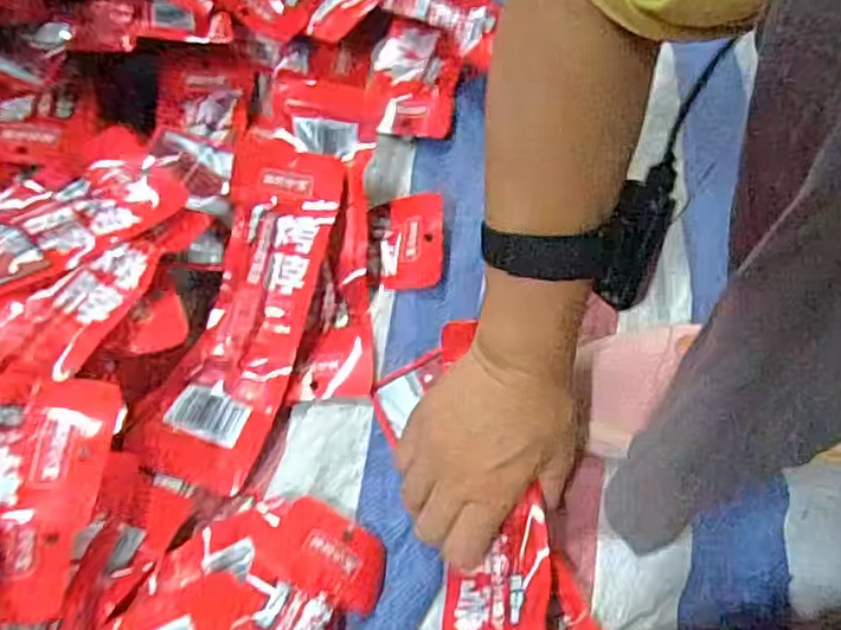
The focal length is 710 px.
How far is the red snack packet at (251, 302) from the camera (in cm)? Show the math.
Edge pixels: (311, 154), (186, 487)
Real size ≈ 24.8 cm
Size in the image = √((311 − 186)² + (487 − 154)²) = 356 px
Depth = focal length × real size ÷ size in the image = 710 × 24.8 ÷ 356 = 49.5 cm
